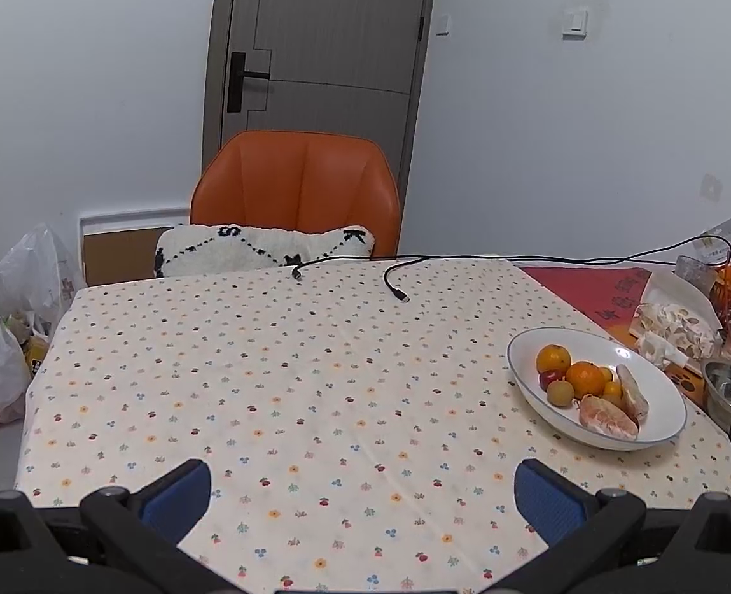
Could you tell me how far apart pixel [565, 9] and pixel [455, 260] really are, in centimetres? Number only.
100.4
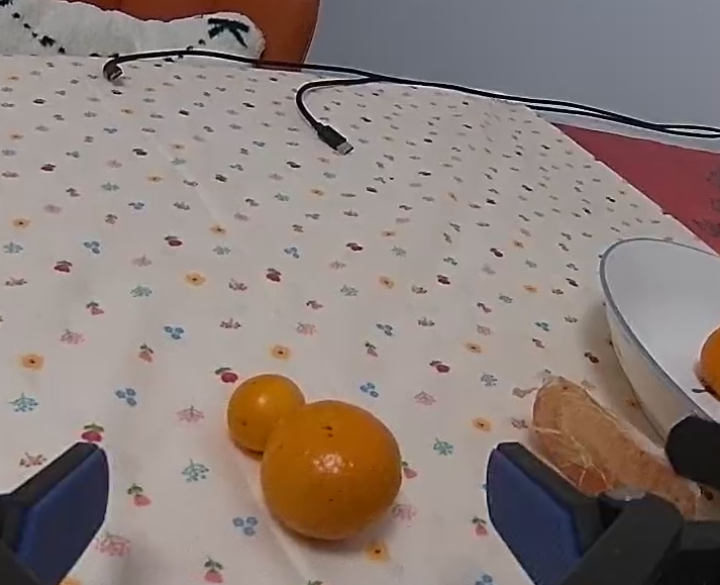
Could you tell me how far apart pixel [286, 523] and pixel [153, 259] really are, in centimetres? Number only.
14.4
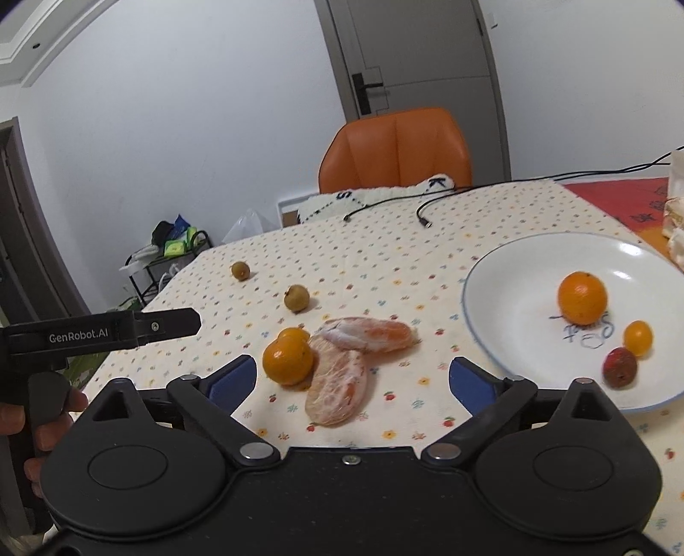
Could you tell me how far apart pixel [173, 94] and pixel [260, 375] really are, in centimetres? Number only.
197.1
